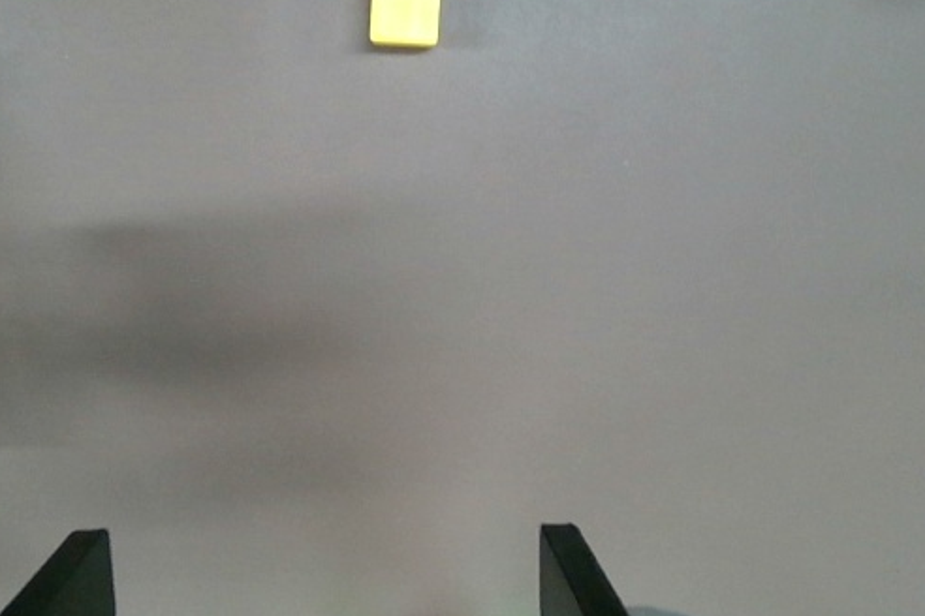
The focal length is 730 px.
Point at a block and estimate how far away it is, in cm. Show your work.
Location: (405, 8)
Edges: (369, 9), (440, 9)
Span in the image = 440 - 369 = 71 px
Real span ≈ 5.3 cm
Depth = focal length · real span / span in the image = 730 · 5.3 / 71 = 54.5 cm
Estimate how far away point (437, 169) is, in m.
0.59
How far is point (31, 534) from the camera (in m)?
0.70
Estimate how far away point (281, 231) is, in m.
0.61
